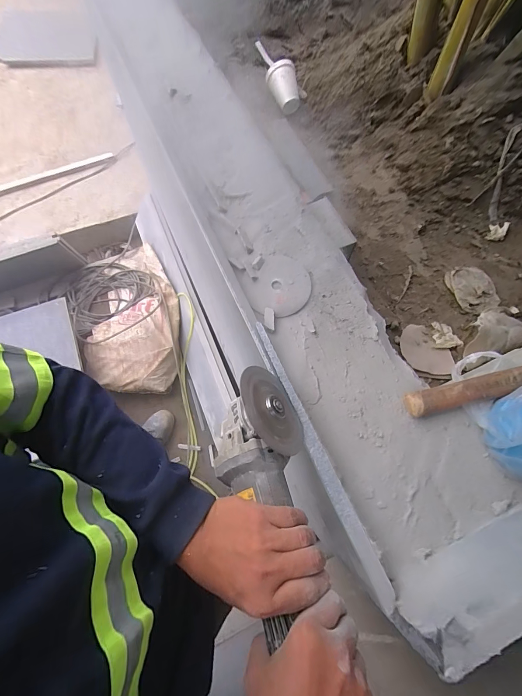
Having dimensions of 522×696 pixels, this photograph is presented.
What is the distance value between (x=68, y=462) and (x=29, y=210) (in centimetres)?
211.7

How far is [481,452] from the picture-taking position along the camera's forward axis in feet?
1.331

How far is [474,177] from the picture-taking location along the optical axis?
715 millimetres

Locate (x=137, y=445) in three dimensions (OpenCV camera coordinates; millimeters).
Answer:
(-124, 98, 314)

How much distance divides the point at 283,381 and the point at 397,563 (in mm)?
241

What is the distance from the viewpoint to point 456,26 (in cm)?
64.3

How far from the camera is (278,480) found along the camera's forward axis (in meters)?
0.322

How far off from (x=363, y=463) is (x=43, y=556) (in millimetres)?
333

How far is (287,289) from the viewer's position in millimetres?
486

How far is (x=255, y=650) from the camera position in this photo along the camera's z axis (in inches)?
10.52

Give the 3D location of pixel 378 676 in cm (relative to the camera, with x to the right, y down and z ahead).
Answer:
(19.4, 54.2, 51.5)

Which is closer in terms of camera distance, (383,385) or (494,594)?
(494,594)

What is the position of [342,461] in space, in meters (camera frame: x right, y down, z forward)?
(0.103, 0.144, 0.395)

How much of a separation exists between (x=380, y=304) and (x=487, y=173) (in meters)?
0.418

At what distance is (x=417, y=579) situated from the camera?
32.8 cm

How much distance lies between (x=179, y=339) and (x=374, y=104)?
3.492 ft

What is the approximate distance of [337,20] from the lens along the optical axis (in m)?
1.043

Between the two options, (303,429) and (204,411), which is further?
(204,411)

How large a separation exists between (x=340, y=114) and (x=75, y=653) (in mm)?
1067

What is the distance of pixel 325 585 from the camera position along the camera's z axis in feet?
0.872

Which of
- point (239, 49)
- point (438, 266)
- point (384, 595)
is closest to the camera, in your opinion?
point (384, 595)

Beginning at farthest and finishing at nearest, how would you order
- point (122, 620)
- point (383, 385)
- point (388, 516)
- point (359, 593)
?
point (359, 593) > point (383, 385) > point (388, 516) > point (122, 620)

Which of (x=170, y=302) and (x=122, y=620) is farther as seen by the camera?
(x=170, y=302)
